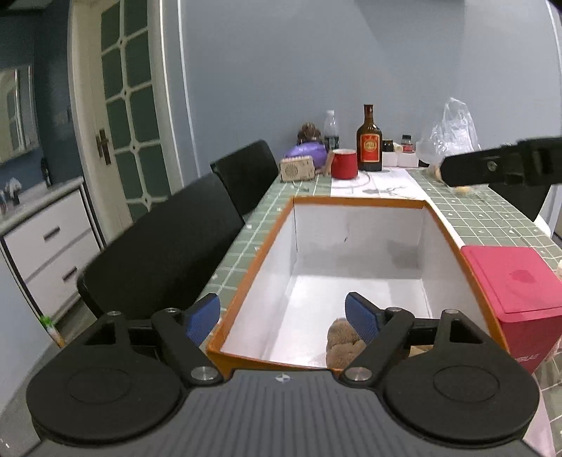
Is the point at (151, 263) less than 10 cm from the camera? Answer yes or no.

no

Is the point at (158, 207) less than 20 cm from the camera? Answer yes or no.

no

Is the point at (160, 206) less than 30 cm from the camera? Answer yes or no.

no

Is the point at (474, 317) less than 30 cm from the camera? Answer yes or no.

yes

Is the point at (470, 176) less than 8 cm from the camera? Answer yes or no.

no

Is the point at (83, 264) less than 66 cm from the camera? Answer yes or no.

no

